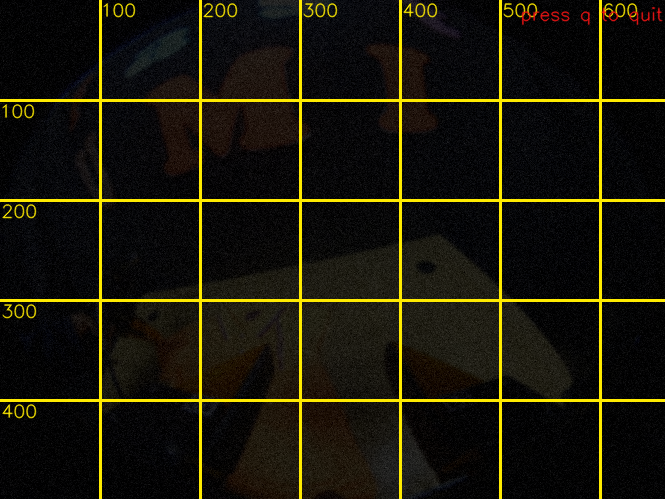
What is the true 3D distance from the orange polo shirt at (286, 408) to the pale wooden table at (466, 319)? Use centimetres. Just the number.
37.8
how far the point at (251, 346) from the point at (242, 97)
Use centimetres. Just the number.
55.9
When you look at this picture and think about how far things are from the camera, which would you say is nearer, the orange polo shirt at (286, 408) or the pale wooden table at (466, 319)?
orange polo shirt
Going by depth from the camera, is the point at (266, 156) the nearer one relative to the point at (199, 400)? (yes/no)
no
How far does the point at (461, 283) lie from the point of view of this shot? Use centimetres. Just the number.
46.0
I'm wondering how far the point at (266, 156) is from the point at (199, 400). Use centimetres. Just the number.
46.1
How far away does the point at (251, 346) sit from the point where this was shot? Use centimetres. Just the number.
37.7
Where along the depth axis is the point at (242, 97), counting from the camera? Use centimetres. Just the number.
30.9
